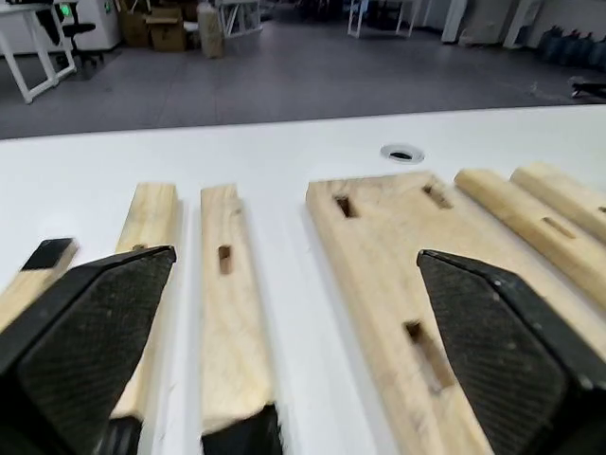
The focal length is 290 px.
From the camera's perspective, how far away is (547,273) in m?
0.243

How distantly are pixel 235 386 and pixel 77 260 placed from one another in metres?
0.188

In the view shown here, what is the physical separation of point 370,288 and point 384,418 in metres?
0.073

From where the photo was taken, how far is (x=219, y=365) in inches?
6.01

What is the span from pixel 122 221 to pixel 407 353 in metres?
0.273

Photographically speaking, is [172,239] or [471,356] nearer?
[471,356]

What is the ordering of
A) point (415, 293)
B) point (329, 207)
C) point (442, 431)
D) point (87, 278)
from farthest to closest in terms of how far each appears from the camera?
point (329, 207) → point (415, 293) → point (442, 431) → point (87, 278)

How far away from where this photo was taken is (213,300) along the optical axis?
0.184 m

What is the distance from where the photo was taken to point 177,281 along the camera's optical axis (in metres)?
0.226

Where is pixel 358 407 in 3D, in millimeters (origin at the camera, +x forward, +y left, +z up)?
(163, -30, -93)

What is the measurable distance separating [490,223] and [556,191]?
0.086 meters

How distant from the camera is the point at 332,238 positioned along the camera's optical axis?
0.232 metres

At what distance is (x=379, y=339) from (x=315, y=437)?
2.38 inches

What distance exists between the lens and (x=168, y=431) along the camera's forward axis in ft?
0.486

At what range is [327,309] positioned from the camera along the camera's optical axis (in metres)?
0.209

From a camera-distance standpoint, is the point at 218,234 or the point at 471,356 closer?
the point at 471,356

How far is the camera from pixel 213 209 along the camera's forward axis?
10.17 inches

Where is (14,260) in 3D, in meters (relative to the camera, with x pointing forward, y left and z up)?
(0.234, 0.239, -0.014)

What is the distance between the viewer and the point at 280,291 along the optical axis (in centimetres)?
21.9

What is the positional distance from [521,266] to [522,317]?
7.72 inches

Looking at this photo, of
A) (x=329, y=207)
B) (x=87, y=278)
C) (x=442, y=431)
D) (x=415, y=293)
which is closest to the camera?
(x=87, y=278)

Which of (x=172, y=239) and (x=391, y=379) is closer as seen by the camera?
(x=391, y=379)

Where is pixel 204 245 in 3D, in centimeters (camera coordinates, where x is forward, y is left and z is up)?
(22.5, 7.9, -0.1)
